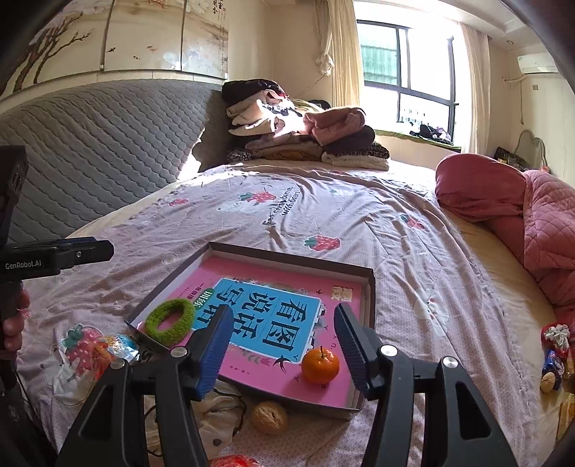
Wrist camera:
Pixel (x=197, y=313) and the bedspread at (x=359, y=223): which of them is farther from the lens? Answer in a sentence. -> In terms of distance to the camera, between pixel (x=197, y=313) and the bedspread at (x=359, y=223) the larger belongs to the bedspread at (x=359, y=223).
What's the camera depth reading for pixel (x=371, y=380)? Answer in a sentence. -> Along the camera's viewing axis, pixel (x=371, y=380) is 2.6 inches out.
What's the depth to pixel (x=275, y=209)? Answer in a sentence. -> Looking through the camera, pixel (x=275, y=209) is about 22.9 inches away.
